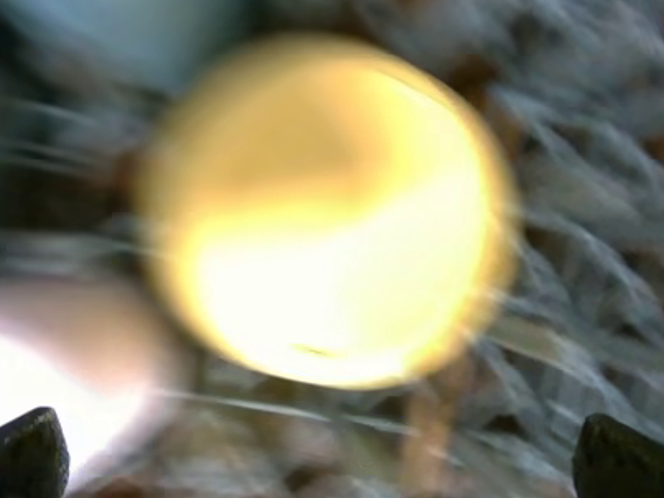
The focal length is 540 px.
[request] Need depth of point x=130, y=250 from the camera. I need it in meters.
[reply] 0.215 m
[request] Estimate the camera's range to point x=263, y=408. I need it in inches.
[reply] 8.9 in
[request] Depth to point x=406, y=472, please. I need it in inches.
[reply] 9.5 in
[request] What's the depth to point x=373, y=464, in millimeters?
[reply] 238 mm
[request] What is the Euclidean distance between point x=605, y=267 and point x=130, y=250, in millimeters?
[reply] 217 mm
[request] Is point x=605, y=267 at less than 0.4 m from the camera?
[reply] Yes
